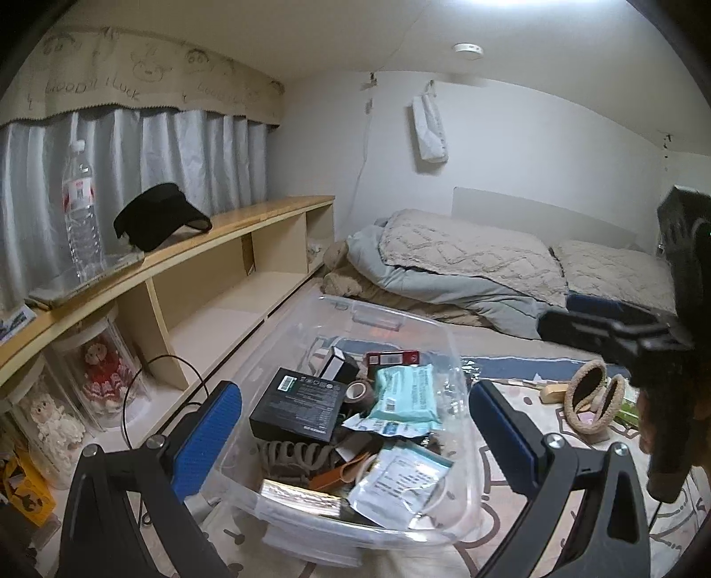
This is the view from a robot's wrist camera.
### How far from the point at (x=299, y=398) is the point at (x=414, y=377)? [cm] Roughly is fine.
18 cm.

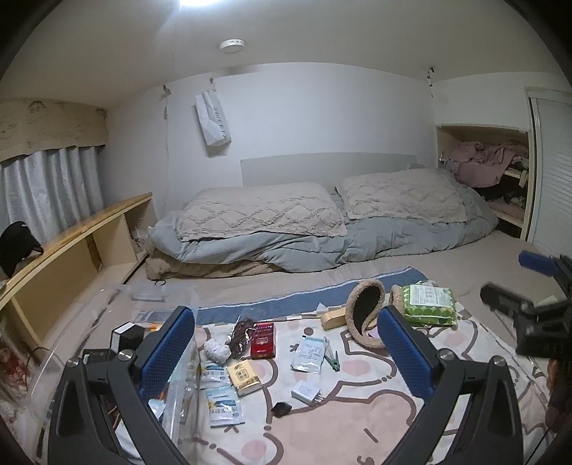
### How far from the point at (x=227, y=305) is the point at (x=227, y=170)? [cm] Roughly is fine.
78 cm.

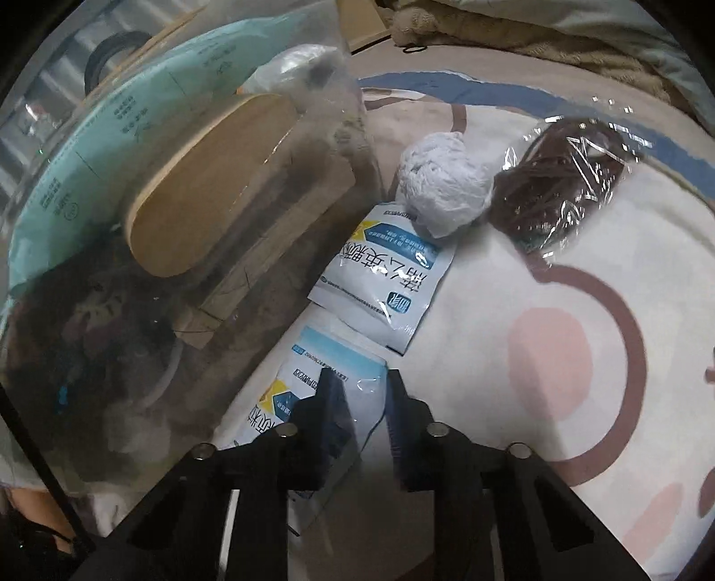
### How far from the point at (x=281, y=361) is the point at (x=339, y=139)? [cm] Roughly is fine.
12 cm.

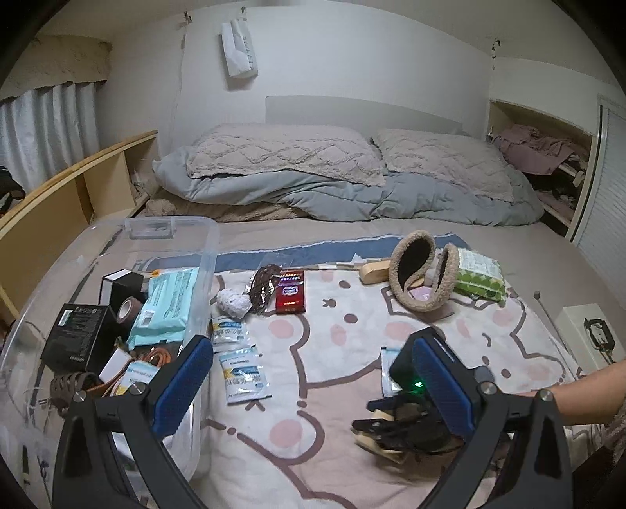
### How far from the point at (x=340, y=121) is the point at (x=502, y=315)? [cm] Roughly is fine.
107 cm.

